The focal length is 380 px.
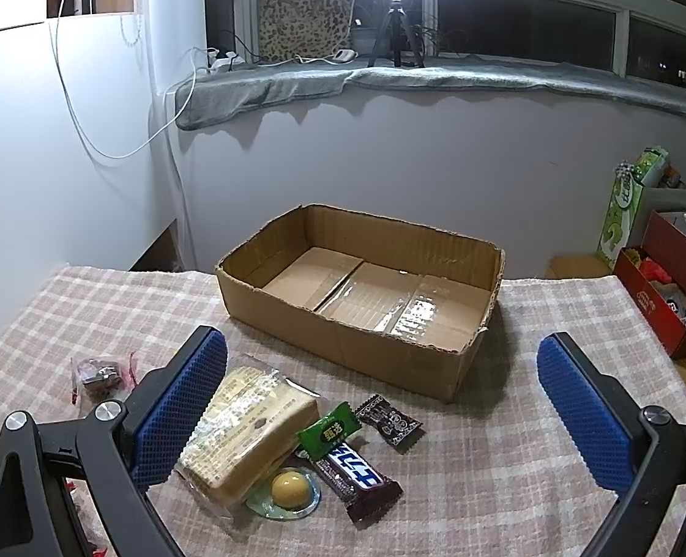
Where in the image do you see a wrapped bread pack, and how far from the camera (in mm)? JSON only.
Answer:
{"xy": [246, 433], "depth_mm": 238}

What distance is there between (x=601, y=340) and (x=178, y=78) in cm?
100.8

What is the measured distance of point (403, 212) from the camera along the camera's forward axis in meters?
0.83

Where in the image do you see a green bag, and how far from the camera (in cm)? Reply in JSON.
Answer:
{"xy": [649, 165], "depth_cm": 62.3}

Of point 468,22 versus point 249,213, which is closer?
point 249,213

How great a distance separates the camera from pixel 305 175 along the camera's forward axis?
0.80 meters

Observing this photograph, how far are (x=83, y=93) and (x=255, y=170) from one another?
422 mm

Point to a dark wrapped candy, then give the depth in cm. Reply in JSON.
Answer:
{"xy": [390, 420], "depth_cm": 27.8}

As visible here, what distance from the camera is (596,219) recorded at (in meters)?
0.79

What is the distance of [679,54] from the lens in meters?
0.99

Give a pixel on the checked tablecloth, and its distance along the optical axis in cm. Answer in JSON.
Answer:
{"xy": [529, 450], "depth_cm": 24.4}

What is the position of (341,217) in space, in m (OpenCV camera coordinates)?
(-0.002, -0.074, 0.457)

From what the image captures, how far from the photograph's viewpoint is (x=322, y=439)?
248 mm

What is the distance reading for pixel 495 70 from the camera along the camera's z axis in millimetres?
759

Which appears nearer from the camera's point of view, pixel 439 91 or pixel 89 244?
pixel 89 244

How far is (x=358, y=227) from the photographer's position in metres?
0.45

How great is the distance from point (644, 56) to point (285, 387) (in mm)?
1896

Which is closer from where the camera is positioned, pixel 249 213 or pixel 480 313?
pixel 480 313

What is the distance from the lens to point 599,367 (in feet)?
0.96

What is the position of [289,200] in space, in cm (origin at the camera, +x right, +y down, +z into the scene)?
(-12.2, -17.4, 84.0)

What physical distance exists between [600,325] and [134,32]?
3.167 ft

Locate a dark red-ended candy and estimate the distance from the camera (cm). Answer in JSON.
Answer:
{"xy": [98, 375], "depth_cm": 29.2}
